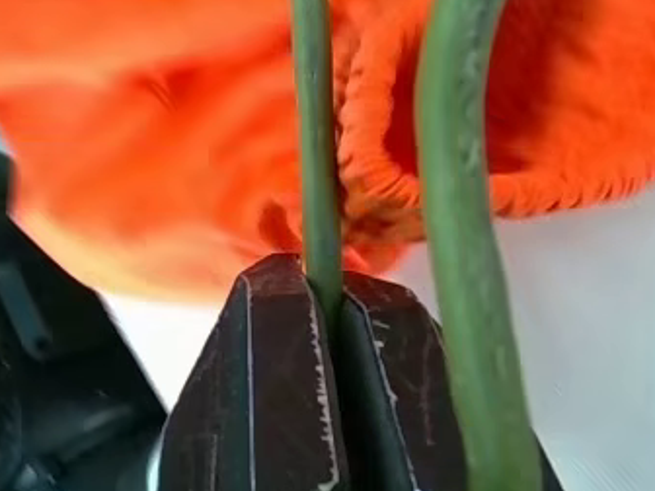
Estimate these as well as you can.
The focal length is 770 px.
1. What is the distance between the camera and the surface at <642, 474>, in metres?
0.130 metres.
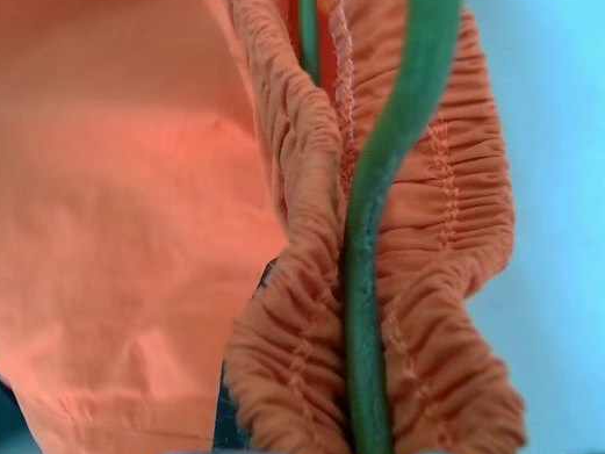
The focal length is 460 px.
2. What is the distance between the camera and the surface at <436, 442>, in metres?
0.086 metres.
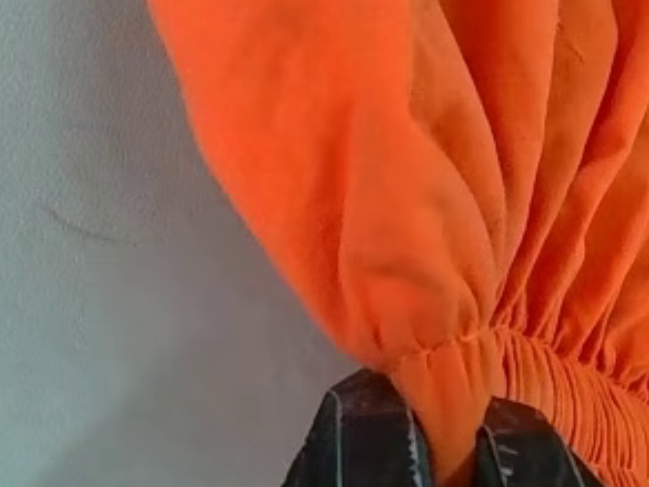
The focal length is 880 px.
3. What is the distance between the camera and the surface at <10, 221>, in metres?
0.111 metres.
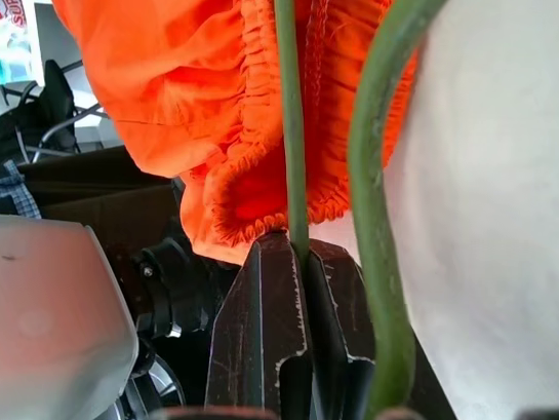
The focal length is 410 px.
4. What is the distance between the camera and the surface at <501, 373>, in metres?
0.113 metres.
